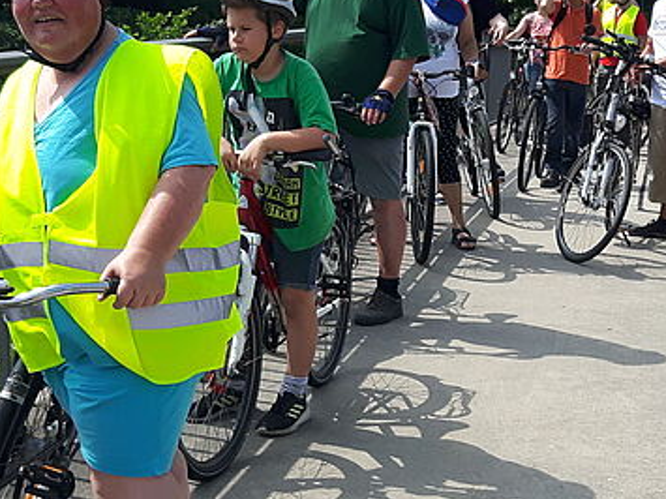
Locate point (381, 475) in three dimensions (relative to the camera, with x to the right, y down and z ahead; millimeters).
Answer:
(165, 757, 4901)

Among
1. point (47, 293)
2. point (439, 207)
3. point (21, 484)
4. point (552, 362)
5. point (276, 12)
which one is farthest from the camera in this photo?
point (439, 207)

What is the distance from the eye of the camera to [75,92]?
2983 mm

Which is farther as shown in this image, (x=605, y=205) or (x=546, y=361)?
(x=605, y=205)

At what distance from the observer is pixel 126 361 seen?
299cm

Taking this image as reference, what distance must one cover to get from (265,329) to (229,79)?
919mm

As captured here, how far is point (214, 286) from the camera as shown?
314cm

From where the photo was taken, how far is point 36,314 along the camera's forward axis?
308 centimetres

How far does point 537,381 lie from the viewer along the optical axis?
6.03 metres

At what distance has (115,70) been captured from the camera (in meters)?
2.97

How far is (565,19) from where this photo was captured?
10881 mm

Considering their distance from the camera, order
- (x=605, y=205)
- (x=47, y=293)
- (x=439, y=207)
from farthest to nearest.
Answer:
(x=439, y=207) → (x=605, y=205) → (x=47, y=293)

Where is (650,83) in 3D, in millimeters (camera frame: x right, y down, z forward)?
(2061, -1080, 9394)

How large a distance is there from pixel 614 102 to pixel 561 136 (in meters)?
2.12

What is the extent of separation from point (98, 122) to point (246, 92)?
7.62 ft

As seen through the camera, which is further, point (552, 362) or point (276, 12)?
point (552, 362)

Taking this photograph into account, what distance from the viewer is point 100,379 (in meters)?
3.06

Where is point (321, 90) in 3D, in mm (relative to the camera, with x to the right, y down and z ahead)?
(-38, -557, 5153)

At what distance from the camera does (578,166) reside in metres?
8.76

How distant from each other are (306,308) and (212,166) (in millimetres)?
2347

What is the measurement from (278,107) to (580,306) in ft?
9.32

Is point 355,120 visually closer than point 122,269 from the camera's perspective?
No

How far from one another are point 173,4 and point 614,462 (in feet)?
103
